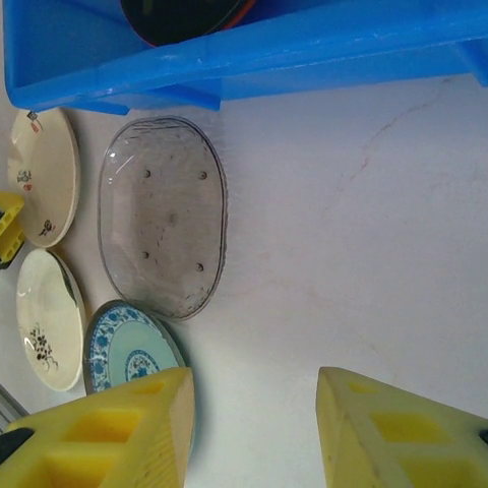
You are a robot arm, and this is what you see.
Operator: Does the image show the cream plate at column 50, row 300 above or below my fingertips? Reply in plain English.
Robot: The cream plate at column 50, row 300 appears above the fingertips in the image.
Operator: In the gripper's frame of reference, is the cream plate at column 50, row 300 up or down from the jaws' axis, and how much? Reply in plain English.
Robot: The up/down offset of the cream plate at column 50, row 300 from the tool axis, in the gripper's own frame, is 7 in down.
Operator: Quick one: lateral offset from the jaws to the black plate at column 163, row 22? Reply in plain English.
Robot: The side-to-side move that centers the gripper on the black plate at column 163, row 22 is 2 in to the left.
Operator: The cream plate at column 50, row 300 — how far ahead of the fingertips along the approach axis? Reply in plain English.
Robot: The forward distance from the fingertips along the gripper's pointing direction to the cream plate at column 50, row 300 is 12 in.
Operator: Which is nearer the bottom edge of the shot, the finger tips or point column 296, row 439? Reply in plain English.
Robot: Point column 296, row 439 is nearer the bottom of the shot than the finger tips.
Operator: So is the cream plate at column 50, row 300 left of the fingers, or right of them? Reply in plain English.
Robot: To line up with the cream plate at column 50, row 300, the gripper must shift left.
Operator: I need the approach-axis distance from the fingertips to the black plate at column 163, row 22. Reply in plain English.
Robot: Ignoring sideways offset, the black plate at column 163, row 22 is ahead of the fingertips along the gripper's axis by 9 in.
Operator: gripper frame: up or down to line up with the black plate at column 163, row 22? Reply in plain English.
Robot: To aim directly at the black plate at column 163, row 22, the end effector must shift, in its own frame, up.
